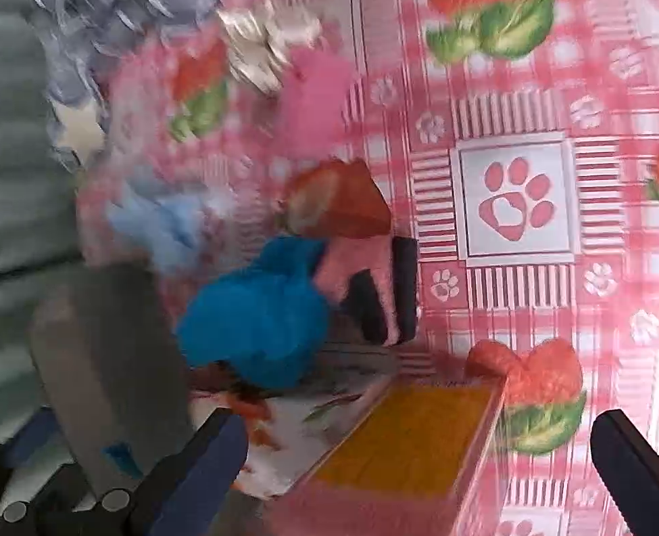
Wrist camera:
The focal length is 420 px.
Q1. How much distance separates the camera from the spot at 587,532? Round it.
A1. Around 21 centimeters

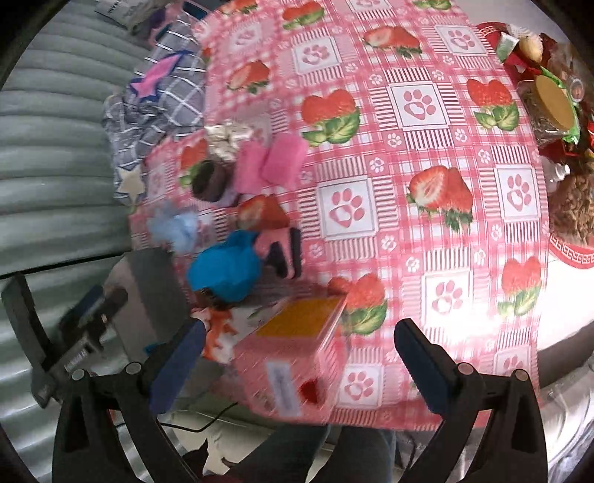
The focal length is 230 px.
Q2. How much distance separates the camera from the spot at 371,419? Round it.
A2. Around 25 centimeters

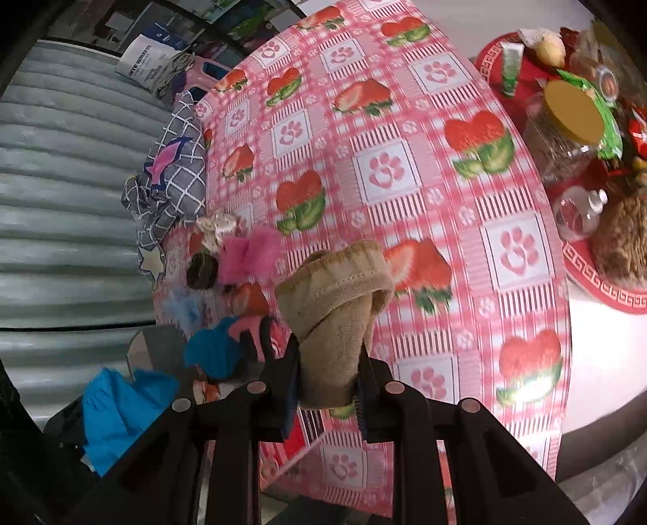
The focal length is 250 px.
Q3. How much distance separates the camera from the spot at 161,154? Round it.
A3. Around 41 centimeters

